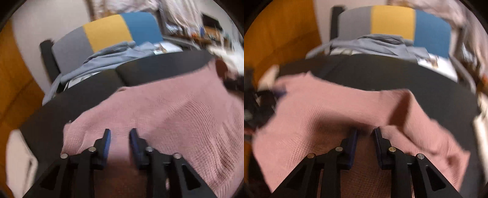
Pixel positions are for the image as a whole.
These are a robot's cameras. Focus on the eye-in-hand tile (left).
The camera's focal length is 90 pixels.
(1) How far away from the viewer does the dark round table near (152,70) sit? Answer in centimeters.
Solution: 21.5 centimeters
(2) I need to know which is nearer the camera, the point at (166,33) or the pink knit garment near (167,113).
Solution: the pink knit garment near (167,113)
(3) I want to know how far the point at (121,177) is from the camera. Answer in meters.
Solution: 0.086 meters
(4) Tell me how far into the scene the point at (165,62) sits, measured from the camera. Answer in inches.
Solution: 9.0 inches
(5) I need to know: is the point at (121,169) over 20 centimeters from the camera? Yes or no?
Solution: no
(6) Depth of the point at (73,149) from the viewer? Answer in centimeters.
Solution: 11.5 centimeters
